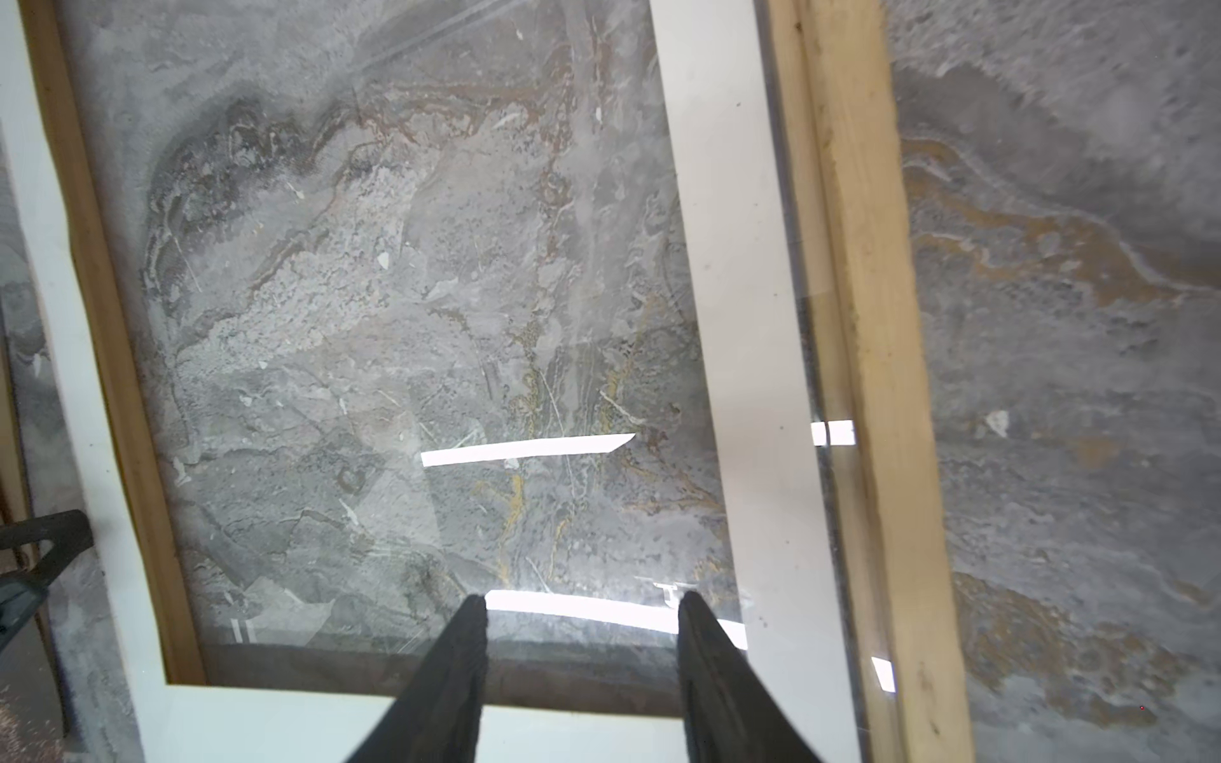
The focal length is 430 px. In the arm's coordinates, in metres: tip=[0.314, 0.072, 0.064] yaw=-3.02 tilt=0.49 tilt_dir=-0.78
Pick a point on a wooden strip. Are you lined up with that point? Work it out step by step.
Wooden strip: at (849, 147)
Spot straight below the gripper: (625, 520)
Offset right in the image ≈ 0.057 m
Offset up in the image ≈ 0.099 m
Image right, in the arm's axes = (cos(yaw), sin(yaw)) = (cos(-3.02), sin(-3.02)) = (-0.993, -0.121)
Image up, in the arm's axes = (-sin(yaw), cos(yaw)) = (0.121, -0.993)
Move = offset right × image right + offset up × image up = 0.057 × (-0.993, -0.121) + 0.099 × (0.121, -0.993) = (-0.045, -0.105) m
Goal = tip + move = (0.314, 0.072) + (-0.045, -0.105) = (0.269, -0.033) m
Distance to move = √((-0.045)² + (-0.105)²) = 0.114 m
Lined up (within 0.02 m)? 0.114 ≥ 0.02, so no
